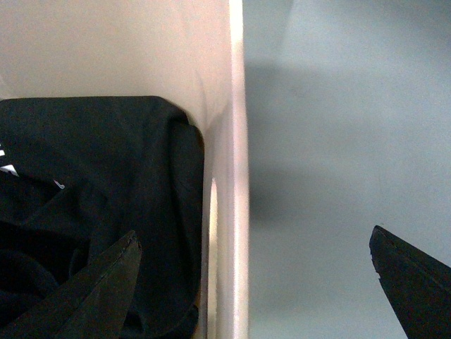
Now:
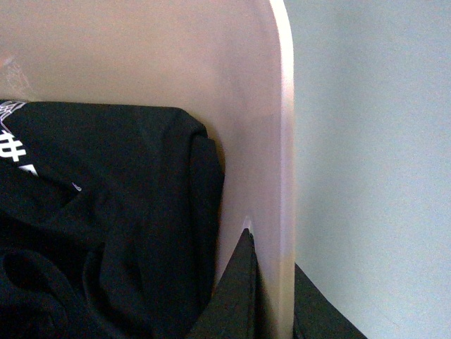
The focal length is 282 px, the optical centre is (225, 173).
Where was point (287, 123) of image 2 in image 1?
moved
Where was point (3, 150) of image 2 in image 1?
out of view
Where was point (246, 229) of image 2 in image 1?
on the gripper
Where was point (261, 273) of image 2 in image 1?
on the gripper
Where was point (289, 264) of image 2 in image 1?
on the gripper
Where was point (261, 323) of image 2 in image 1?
on the gripper
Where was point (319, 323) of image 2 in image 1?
on the gripper
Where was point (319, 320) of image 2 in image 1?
on the gripper
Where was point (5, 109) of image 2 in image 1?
out of view
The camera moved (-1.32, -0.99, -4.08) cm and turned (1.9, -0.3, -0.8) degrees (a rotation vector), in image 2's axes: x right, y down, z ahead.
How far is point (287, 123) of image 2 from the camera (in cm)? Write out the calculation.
Match in image 1: it moved, so can't triangulate
Depth ≈ 6.9 cm
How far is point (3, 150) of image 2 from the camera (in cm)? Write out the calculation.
Match in image 1: out of view, so can't triangulate
Depth ≈ 23.1 cm
